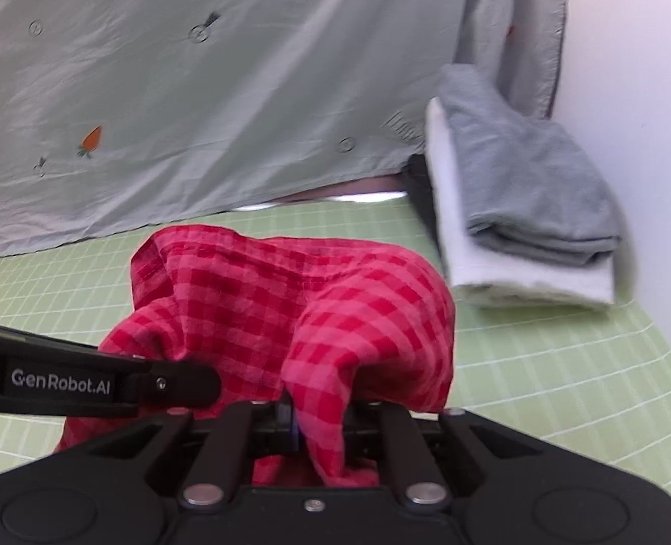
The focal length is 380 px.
Operator: What's the camera depth reading for the green gridded mat seen at (565, 396)? (Unit: meters) Roughly is fine. Digits only.
Robot: 0.31
Operator: What's the camera depth reading for the spot at pixel (527, 174)? (Unit: meters) Roughly is fine. Digits only.
Robot: 0.36
Operator: What's the camera depth reading for the spot at pixel (362, 109)? (Unit: meters) Roughly is fine. Digits only.
Robot: 0.55
Operator: What's the camera depth reading for the spot at pixel (312, 233)? (Unit: meters) Roughly is fine. Digits only.
Robot: 0.55
Operator: What's the camera depth reading for the spot at pixel (176, 42)? (Unit: meters) Roughly is fine. Digits only.
Robot: 0.44
